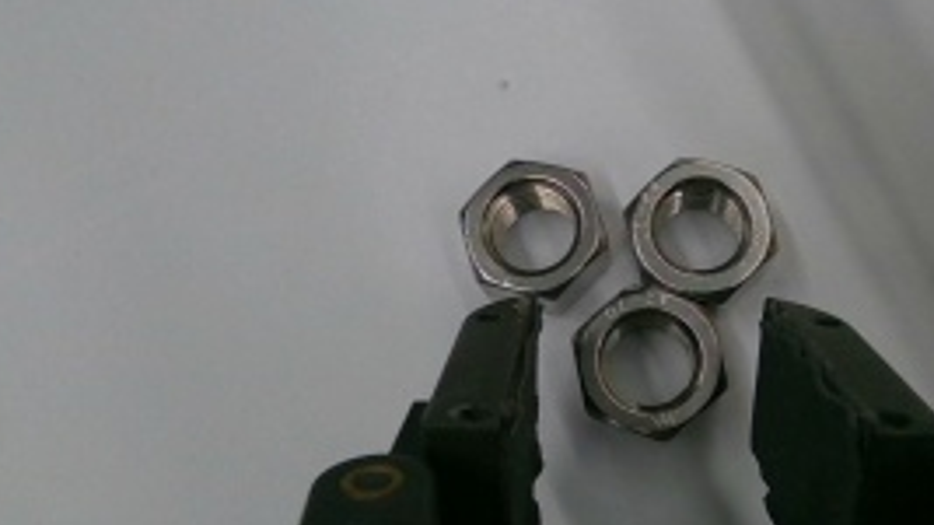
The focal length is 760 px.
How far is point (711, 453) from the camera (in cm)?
11.7
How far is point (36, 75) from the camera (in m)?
0.142
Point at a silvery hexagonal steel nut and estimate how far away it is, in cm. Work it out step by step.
Position in the image: (529, 187)
Opposite edges: (463, 229), (603, 229)
Size in the image = 603 - 463 = 140 px
Physical size ≈ 2.2 cm
Distance from the camera = focal length × physical size / size in the image = 760 × 2.2 / 140 = 11.9 cm
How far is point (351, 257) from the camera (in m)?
0.129
